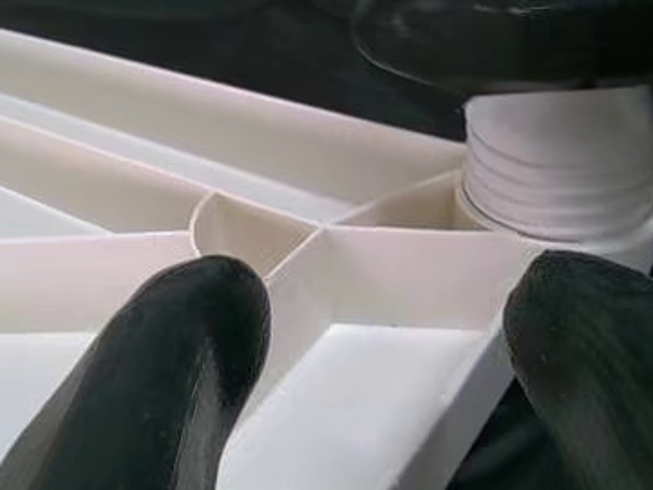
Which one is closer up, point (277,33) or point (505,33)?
Point (505,33)
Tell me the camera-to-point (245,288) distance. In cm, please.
Around 9.5 cm
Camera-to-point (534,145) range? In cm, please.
Around 17.1 cm
